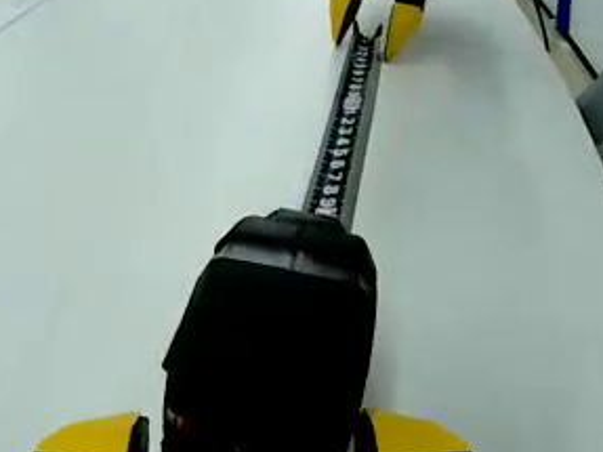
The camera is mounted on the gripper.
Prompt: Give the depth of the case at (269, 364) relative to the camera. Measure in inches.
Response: Roughly 3.2 inches

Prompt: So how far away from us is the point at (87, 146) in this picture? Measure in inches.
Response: Roughly 10.0 inches

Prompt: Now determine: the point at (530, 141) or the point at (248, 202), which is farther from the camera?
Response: The point at (530, 141)

